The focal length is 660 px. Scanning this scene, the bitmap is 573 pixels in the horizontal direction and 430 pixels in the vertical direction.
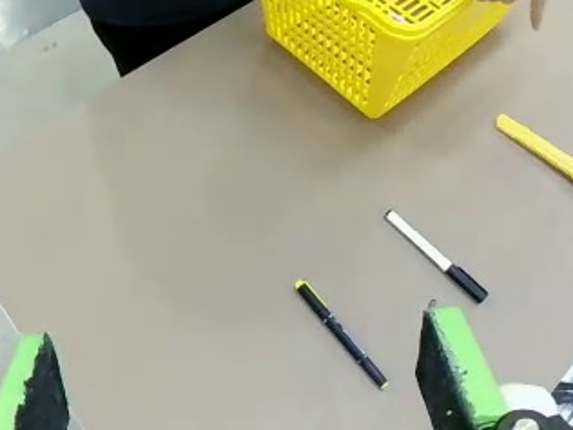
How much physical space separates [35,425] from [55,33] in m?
2.098

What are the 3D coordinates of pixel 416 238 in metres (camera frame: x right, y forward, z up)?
(0.136, 0.682, -0.026)

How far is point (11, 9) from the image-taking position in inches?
80.79

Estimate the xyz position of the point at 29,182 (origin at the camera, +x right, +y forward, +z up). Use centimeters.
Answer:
(-28.4, 69.0, 3.3)

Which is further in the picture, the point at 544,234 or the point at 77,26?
the point at 77,26

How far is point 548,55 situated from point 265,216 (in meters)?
0.463

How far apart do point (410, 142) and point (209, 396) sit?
364mm

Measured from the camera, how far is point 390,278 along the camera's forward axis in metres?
0.666

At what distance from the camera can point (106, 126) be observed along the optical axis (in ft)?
2.406

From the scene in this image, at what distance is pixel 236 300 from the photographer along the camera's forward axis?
2.108ft

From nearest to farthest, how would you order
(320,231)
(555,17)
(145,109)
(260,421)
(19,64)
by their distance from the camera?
(260,421) → (320,231) → (145,109) → (555,17) → (19,64)

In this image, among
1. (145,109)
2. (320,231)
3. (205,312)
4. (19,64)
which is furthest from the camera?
(19,64)

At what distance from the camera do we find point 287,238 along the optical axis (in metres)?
0.679

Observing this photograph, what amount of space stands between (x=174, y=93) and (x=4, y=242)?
265 mm

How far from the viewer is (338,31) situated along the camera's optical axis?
66.2cm

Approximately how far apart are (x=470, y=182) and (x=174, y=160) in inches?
13.12

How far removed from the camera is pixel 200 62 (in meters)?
0.786

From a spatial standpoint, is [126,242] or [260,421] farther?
[126,242]

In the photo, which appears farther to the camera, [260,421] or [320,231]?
[320,231]

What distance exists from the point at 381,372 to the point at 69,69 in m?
1.624

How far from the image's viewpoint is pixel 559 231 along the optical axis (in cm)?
70.4

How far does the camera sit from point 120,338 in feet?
2.013

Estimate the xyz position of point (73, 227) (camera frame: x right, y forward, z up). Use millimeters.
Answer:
(-223, 668, -16)
